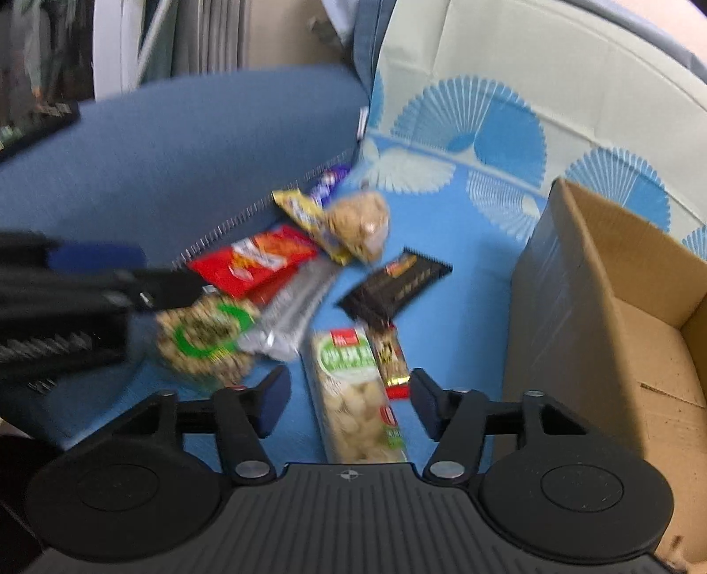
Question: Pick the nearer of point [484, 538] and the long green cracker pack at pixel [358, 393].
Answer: point [484, 538]

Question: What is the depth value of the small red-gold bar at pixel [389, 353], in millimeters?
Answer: 232

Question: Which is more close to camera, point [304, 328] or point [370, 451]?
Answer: point [370, 451]

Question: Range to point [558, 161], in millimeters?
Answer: 445

